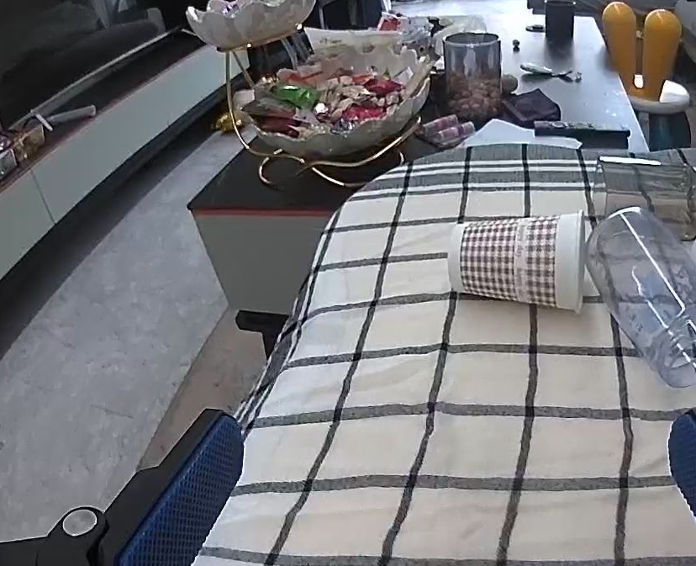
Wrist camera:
> Where in the image can you see a snack bowl?
340,108
> Locate the checked paper cup with one point.
519,261
> What's the distance from my viewpoint to the spot at 239,278 (mm)?
approx. 842mm
> Is the checked tablecloth at 504,495 at less than 600mm from the camera? (Y/N)
Y
> Does this frame include the jar? (Y/N)
Y
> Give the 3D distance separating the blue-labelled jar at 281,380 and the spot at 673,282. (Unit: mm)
blue-labelled jar not found
